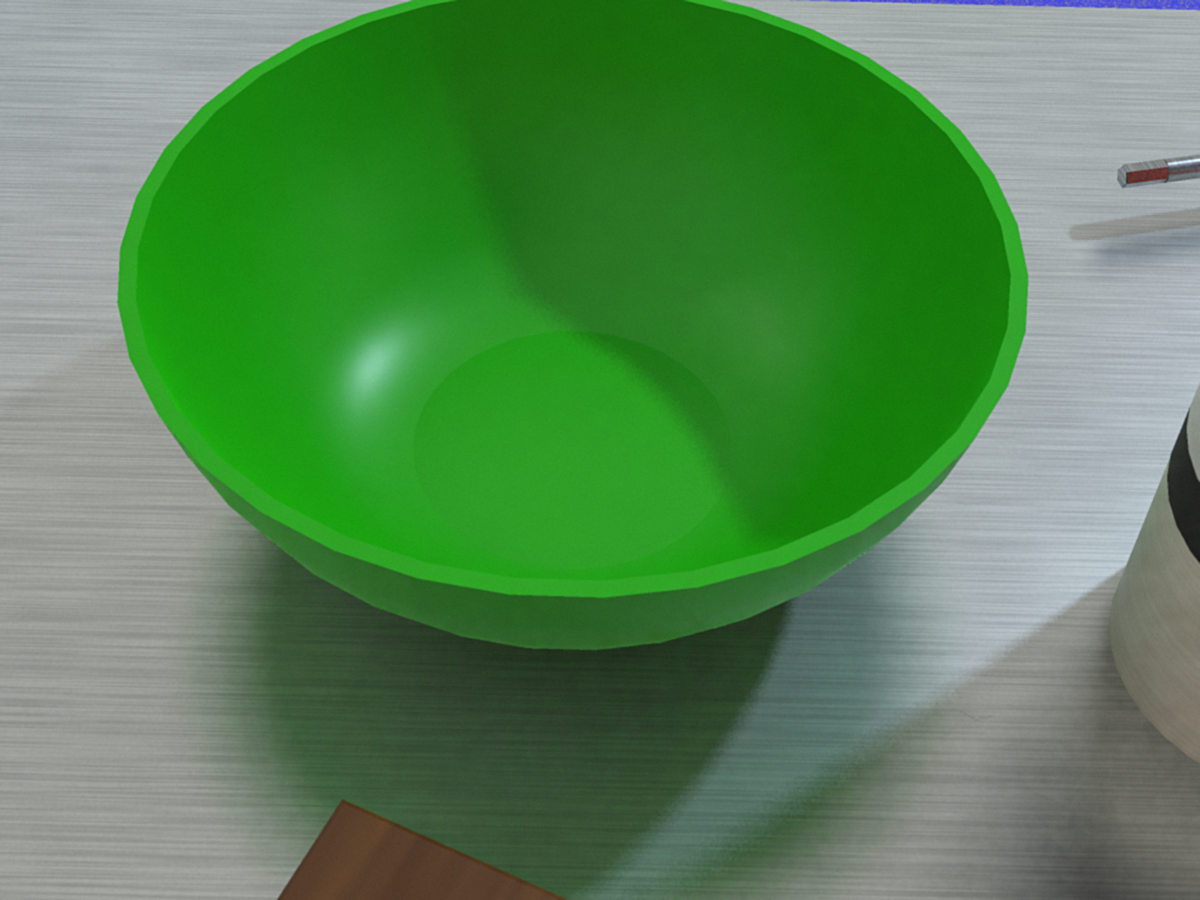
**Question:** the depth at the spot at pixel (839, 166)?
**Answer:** 33.8 centimeters

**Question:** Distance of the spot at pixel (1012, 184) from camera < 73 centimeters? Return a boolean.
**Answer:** true

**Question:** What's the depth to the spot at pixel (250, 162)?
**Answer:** 32.6 centimeters

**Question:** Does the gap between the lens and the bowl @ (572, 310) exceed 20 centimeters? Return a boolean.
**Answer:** true

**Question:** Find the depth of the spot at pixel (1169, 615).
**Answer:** 28.4 centimeters

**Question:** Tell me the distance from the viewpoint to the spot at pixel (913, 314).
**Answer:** 32.1 centimeters

